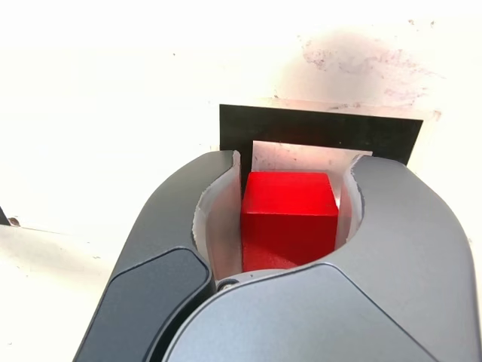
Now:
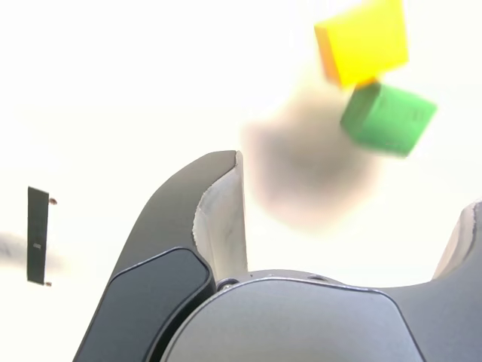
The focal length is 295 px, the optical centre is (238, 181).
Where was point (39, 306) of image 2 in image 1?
[29, 267]
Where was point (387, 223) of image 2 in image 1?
out of view
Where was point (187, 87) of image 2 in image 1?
out of view
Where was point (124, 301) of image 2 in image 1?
on the gripper
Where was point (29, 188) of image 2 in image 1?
out of view
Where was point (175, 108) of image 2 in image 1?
out of view
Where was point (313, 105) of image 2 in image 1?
out of view
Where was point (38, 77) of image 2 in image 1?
out of view
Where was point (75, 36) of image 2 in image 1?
out of view
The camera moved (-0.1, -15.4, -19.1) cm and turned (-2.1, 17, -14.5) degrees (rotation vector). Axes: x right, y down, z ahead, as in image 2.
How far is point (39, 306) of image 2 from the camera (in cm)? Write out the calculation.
Same point in image 1: (29, 267)
Lens distortion: small
Corrected for the turn = (29, 267) rotated by (2.1, -17, 14.5) degrees = (-162, 196)
Disparity in x = -162 - 39 = -201 px
Pixels from centre = -162 - 238 = -400 px
Depth = (focal length · move right - pixels from centre · move ahead) / disparity = (295 · (-0.1) - (-400) · (-19.1)) / (-201) = (-29.5 - 7640) / (-201) = -7669.5 / (-201) = 38.2 cm
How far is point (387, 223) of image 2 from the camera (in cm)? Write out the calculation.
Same point in image 1: out of view, so can't triangulate
Depth by eye ≈ 28.3 cm
